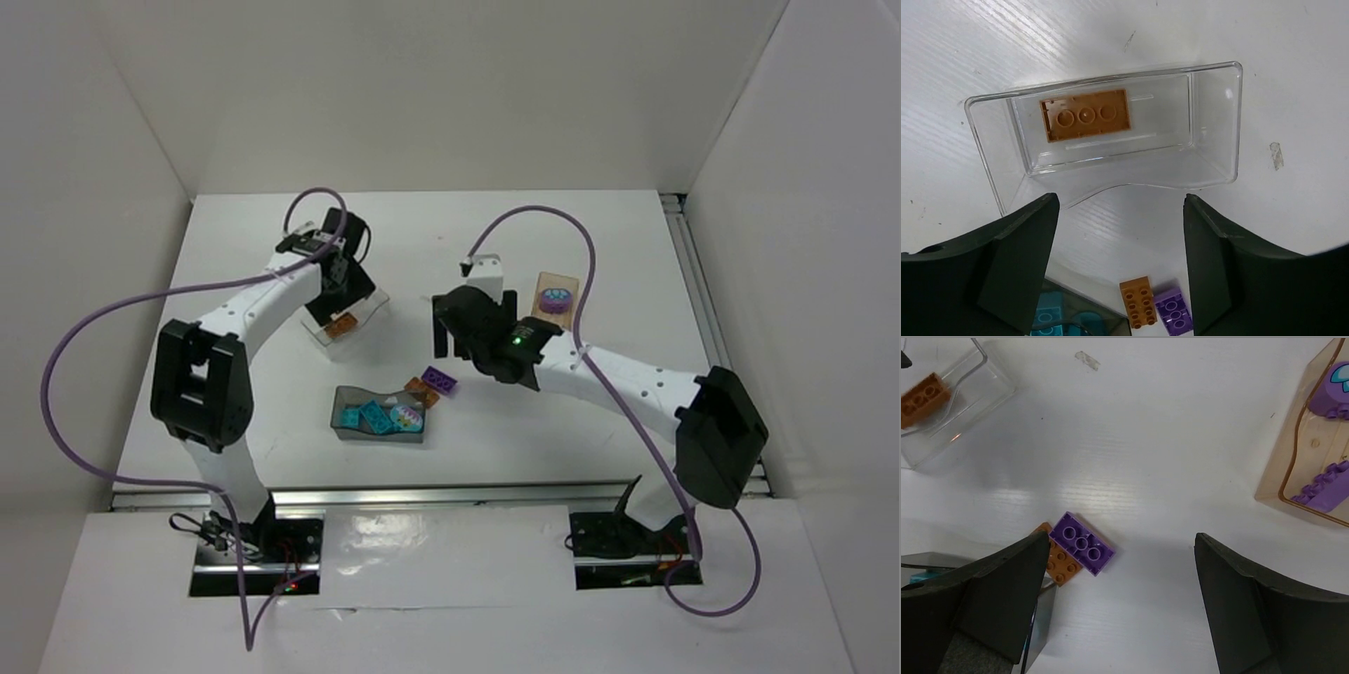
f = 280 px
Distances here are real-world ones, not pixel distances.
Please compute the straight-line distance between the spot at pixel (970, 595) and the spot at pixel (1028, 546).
approx 4.4 centimetres
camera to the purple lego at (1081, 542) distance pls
That's 27.6 centimetres.
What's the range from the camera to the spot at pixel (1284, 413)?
28.0 centimetres or so.
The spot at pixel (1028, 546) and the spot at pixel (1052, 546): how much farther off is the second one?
The spot at pixel (1052, 546) is 16.0 centimetres farther back.
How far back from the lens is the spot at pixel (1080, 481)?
I'd say 29.4 centimetres.
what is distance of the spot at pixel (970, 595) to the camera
7.8 centimetres from the camera.
